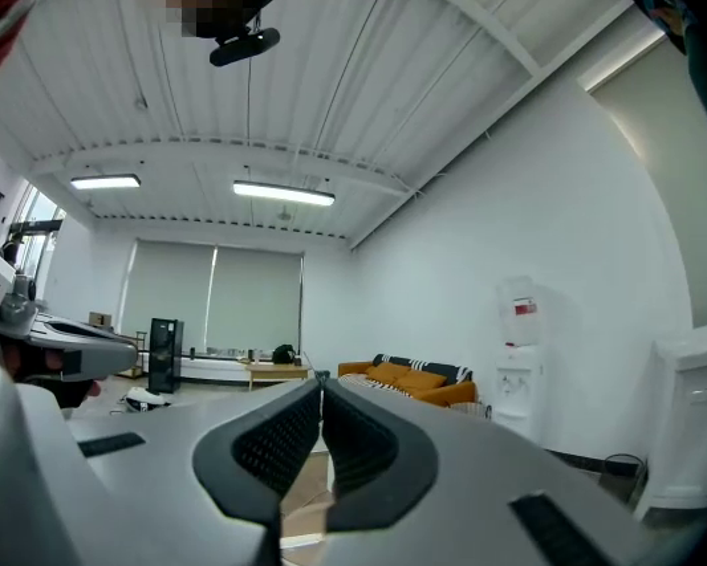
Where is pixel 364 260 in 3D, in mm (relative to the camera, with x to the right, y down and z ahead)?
(193, -403, 3575)

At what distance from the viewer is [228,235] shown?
3.153 meters

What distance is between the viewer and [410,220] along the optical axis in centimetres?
252.0

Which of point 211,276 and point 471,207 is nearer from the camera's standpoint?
point 471,207

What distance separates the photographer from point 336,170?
6.648 ft

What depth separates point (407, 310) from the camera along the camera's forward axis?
2412 millimetres

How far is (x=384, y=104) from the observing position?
4.590ft

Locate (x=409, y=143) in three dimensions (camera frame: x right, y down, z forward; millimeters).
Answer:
(611, -1433, 1830)

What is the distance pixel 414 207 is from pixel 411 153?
0.685 meters

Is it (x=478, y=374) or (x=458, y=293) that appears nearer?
(x=478, y=374)

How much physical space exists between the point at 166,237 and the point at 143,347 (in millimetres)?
2030

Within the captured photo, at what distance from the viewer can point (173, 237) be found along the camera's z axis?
275.0 cm

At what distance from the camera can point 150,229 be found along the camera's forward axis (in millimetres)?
2572

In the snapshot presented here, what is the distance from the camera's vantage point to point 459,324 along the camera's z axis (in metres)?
1.754

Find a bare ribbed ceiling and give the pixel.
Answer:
(340, 94)

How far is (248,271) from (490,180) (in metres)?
3.673

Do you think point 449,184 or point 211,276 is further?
point 211,276

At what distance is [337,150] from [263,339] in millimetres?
3095
